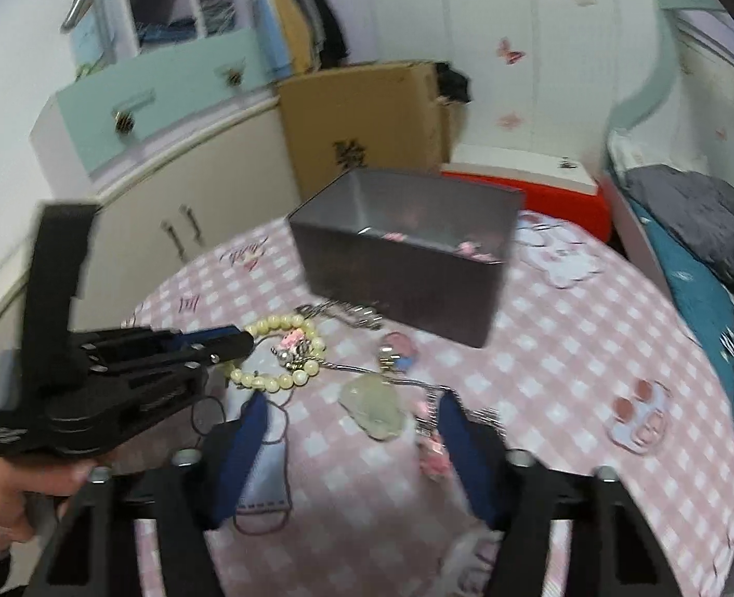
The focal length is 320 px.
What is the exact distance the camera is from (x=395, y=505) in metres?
0.133

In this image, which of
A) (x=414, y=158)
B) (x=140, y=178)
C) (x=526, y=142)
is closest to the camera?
(x=140, y=178)

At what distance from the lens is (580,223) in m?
1.103

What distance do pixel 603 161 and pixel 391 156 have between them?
43.85 inches

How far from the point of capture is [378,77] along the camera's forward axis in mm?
713

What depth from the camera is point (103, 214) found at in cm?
47.2

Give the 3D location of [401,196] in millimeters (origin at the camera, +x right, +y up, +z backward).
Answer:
(29, 85, -257)

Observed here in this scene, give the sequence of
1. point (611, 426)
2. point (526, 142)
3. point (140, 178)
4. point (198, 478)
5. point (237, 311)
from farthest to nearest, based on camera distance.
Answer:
point (526, 142)
point (140, 178)
point (237, 311)
point (611, 426)
point (198, 478)

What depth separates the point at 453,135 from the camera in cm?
125.9

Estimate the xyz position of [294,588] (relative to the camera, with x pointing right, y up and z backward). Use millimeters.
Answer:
(-33, -138, -103)

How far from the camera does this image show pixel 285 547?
0.120 m

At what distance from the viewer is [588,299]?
20.8 cm

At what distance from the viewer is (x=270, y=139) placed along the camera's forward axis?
2.956 feet

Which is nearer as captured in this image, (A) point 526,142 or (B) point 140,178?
(B) point 140,178

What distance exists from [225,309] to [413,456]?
191 mm

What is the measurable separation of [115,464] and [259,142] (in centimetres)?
94.2

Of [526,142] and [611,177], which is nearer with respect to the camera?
[611,177]

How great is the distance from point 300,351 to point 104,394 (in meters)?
0.133

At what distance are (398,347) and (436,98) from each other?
1.086m

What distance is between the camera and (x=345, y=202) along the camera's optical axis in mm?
264

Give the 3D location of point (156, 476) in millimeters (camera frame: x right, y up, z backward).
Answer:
(-52, -44, -58)

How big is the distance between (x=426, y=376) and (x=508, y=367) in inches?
2.07

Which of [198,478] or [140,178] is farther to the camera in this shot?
[140,178]
